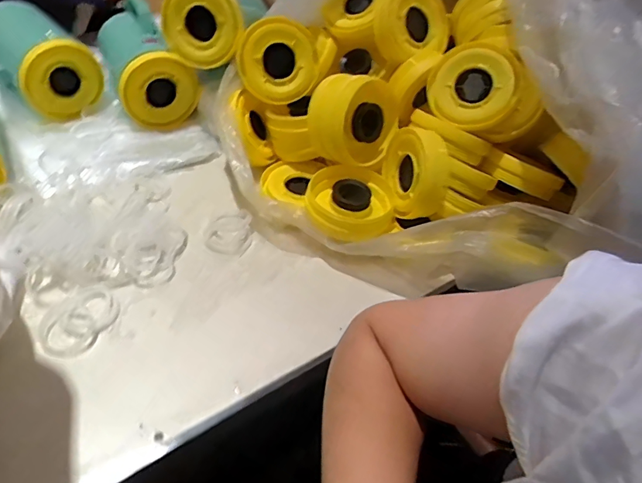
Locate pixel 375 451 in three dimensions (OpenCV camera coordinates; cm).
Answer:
(3.7, 14.4, 32.6)

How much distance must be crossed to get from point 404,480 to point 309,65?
659 mm

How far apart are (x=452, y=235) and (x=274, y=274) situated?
0.259m

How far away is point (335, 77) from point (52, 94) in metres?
0.487

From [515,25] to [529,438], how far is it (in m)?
0.710

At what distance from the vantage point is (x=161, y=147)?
809mm

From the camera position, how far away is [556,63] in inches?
27.67

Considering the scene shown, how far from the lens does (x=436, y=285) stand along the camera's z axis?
2.282 feet

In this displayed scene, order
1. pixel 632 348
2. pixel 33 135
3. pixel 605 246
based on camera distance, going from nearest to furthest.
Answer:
pixel 632 348 < pixel 605 246 < pixel 33 135

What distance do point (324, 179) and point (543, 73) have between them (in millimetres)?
368

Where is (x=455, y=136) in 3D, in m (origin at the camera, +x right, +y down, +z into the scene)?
(0.212, -0.165, 0.742)

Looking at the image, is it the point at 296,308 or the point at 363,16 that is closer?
the point at 296,308

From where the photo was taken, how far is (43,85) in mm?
772

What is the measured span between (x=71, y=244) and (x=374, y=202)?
0.462m

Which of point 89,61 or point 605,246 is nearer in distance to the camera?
point 605,246

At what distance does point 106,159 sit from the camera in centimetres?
75.1

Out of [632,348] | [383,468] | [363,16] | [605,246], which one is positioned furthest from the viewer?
[363,16]

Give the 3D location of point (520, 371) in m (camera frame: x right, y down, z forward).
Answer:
(0.103, 0.067, 0.246)

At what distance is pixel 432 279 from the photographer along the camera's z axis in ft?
2.263

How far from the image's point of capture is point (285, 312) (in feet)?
2.226

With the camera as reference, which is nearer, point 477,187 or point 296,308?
point 296,308

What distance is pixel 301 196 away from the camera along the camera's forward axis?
746mm

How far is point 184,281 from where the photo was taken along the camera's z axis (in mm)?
645
